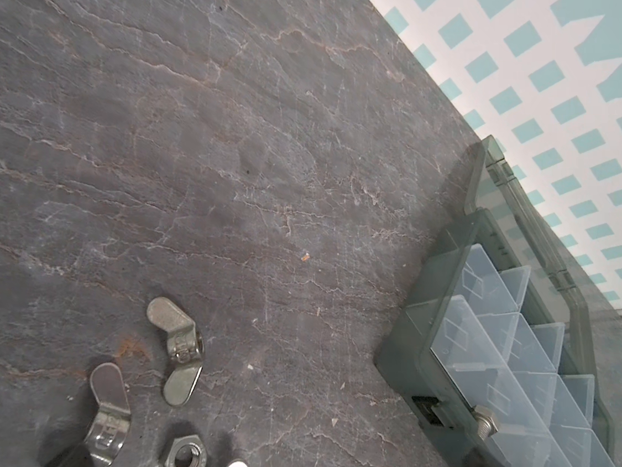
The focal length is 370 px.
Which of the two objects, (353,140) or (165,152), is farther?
(353,140)

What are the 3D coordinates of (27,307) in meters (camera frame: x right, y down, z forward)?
(-0.135, 0.033, 0.161)

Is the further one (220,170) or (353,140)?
(353,140)

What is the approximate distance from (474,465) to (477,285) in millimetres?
296

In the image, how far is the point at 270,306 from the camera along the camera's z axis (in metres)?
0.251

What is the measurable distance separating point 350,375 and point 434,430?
8.4cm

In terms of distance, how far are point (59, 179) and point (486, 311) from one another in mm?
365

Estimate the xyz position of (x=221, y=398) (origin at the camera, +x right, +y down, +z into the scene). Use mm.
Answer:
(-53, 91, 210)

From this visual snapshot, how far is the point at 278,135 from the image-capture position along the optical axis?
0.995 ft

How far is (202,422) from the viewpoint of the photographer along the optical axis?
199 millimetres

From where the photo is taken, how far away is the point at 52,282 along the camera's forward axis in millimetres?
171

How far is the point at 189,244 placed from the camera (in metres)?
0.226

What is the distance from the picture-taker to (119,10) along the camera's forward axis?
0.241m

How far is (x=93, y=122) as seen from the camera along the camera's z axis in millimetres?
208

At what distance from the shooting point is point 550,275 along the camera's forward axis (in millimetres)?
583

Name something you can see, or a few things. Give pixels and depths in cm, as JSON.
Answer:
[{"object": "hex nut", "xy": [186, 458], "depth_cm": 18.7}, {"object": "open organiser box", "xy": [407, 341], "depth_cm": 28.6}]

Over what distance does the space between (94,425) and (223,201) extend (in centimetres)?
14.5

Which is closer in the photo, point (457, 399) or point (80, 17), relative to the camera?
point (80, 17)
